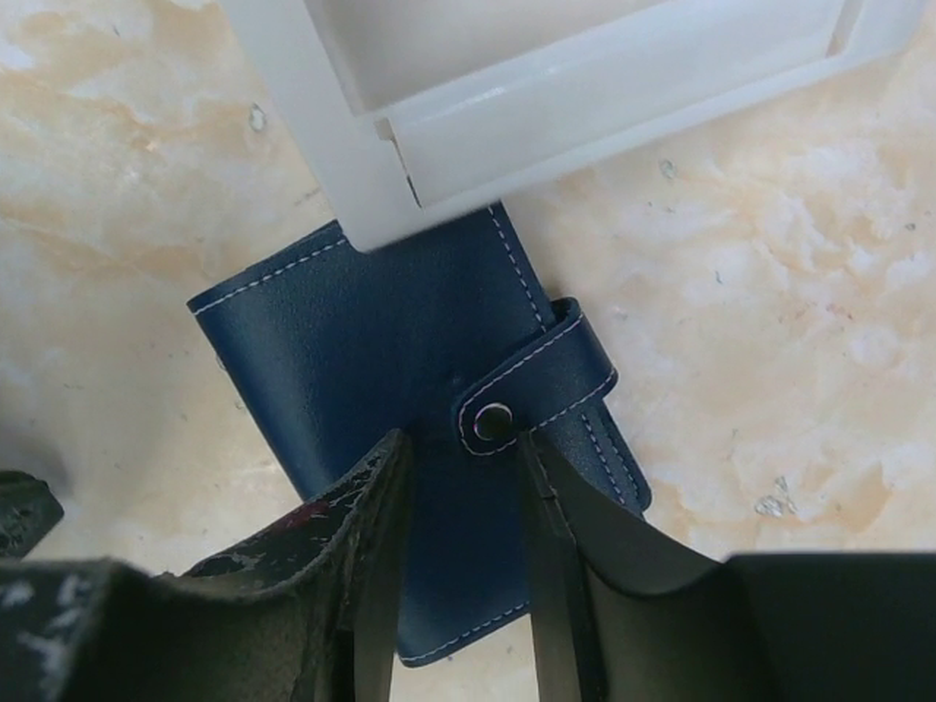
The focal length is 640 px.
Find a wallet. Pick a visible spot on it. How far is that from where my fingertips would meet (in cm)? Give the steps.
Where the fingertips would meet: pixel (467, 442), depth ≈ 14.9 cm
Wallet: pixel (408, 337), depth ≈ 14.4 cm
Ahead = object depth - fingertip depth = 14.4 - 14.9 = -0.5 cm
Right of the fingertips ≈ -1.3 cm
Down from the fingertips ≈ -2.5 cm
Total distance = √(ahead² + right² + down²) = √((-0.5)² + (-1.3)² + (-2.5)²) = 2.9 cm
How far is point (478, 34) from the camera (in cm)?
15.1
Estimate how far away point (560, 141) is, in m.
0.121
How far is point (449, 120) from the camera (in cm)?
11.0
